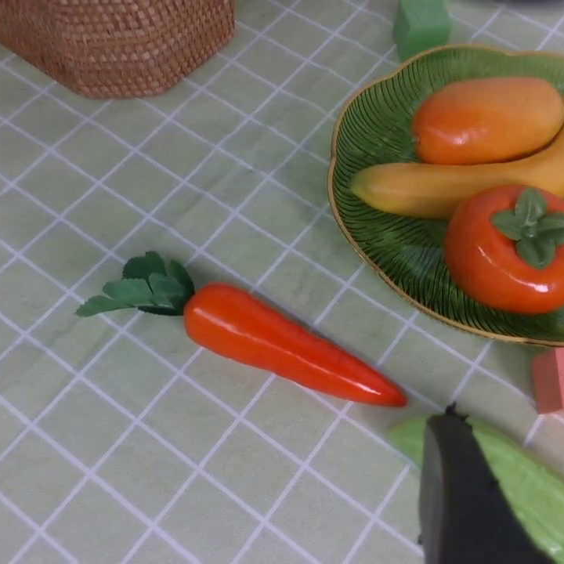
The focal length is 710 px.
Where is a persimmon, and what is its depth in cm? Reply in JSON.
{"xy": [520, 249], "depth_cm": 40.0}
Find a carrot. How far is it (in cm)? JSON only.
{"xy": [235, 326], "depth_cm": 42.3}
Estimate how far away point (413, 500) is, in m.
0.406
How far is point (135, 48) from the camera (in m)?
0.514
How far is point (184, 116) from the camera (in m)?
0.554
